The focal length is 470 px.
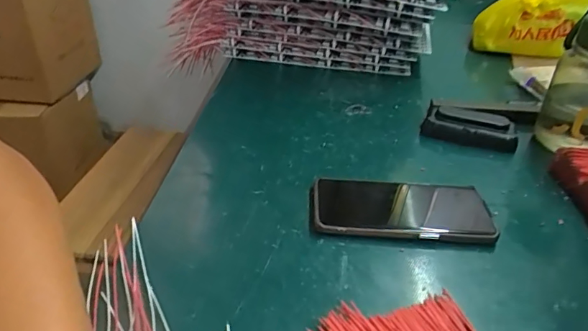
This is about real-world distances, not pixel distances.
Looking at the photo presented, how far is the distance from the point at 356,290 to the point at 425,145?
0.240 metres

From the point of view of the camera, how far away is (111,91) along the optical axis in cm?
165.7

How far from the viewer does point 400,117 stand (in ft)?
1.963

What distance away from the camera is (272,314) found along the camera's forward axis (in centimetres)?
34.0

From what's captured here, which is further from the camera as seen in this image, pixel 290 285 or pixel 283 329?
pixel 290 285

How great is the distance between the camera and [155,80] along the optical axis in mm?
1546

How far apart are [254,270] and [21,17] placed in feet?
4.073

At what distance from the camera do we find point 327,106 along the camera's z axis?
616 millimetres

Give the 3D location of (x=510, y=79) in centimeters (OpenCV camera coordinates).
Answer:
(30.2, -12.0, 65.4)

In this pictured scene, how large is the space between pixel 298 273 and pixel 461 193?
18.1 cm

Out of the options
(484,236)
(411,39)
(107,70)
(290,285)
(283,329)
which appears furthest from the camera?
(107,70)

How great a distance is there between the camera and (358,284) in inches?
14.56

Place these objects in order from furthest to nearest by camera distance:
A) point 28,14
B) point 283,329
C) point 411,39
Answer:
1. point 28,14
2. point 411,39
3. point 283,329

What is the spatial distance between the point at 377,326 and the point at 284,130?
0.937 feet

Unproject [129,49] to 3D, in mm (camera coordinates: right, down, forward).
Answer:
(-534, -377, 1520)

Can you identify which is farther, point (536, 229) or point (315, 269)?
point (536, 229)

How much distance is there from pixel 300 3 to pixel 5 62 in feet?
3.325

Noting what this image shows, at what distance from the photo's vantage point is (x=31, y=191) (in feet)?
0.971

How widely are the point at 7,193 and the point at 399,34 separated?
1.760ft

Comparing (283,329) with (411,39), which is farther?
(411,39)

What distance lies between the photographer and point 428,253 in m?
0.404

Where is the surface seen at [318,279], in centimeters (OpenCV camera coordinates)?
(2.0, 9.0, 37.0)

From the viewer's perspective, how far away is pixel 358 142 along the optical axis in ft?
1.771
